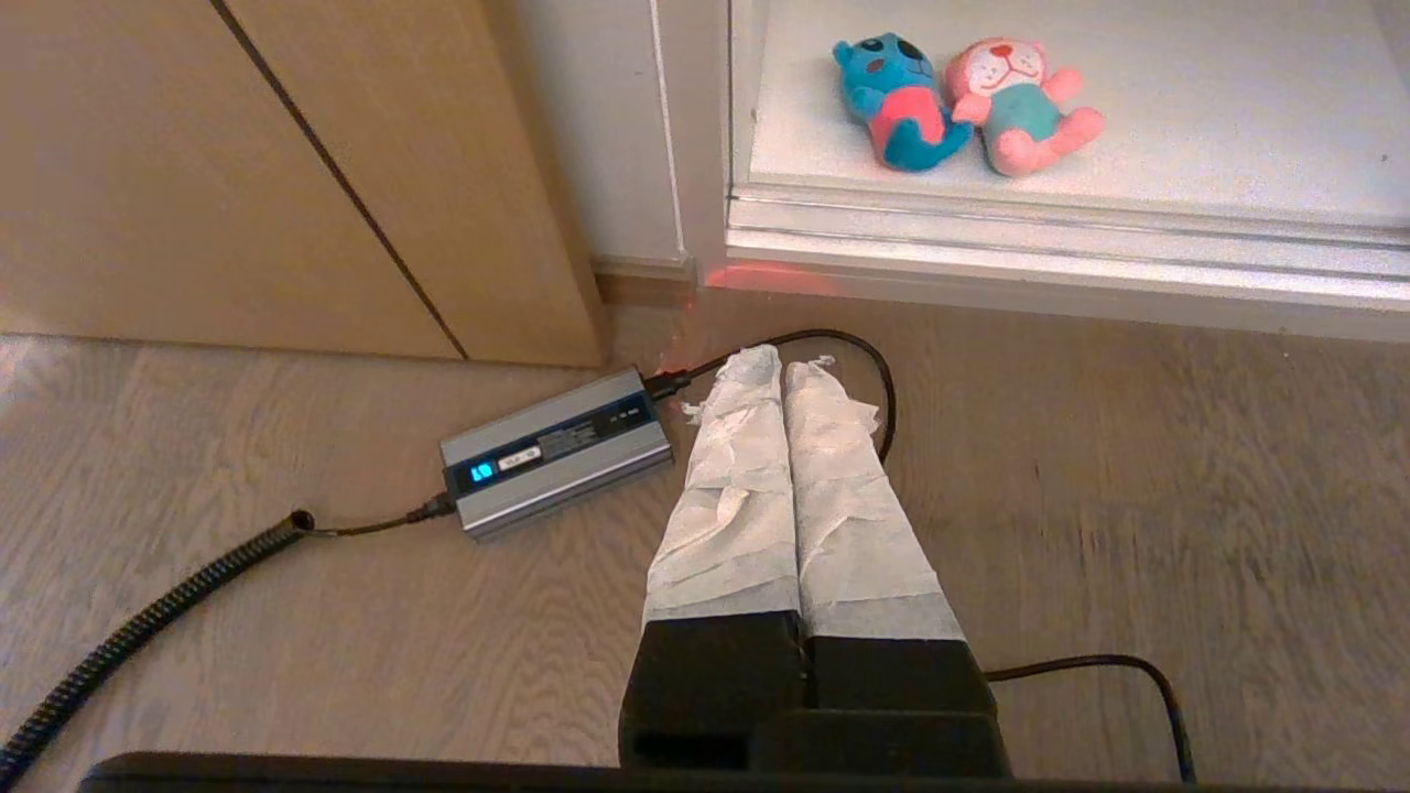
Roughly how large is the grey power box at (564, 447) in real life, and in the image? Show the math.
Physical size ≈ 21.7 cm
Endpoints: (452, 495), (654, 410)
Size in pixels = √((654 − 452)² + (495 − 410)²) = 219 px
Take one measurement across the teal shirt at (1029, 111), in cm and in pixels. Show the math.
Physical size ≈ 7.5 cm
Endpoints: (992, 108), (1062, 114)
Size in pixels = √((1062 − 992)² + (114 − 108)²) = 70 px
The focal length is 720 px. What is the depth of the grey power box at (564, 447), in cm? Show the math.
Depth = focal length × physical size / size in pixels = 720 × 21.7 / 219 = 71.3 cm
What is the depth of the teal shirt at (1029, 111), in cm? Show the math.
Depth = focal length × physical size / size in pixels = 720 × 7.5 / 70 = 77.1 cm
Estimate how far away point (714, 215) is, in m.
0.75
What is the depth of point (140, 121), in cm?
51.1
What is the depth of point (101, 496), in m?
0.78
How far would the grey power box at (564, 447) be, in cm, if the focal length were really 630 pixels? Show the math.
Depth = focal length × physical size / size in pixels = 630 × 21.7 / 219 = 62.4 cm
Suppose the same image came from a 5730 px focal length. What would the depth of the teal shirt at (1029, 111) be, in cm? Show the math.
Depth = focal length × physical size / size in pixels = 5730 × 7.5 / 70 = 613.9 cm
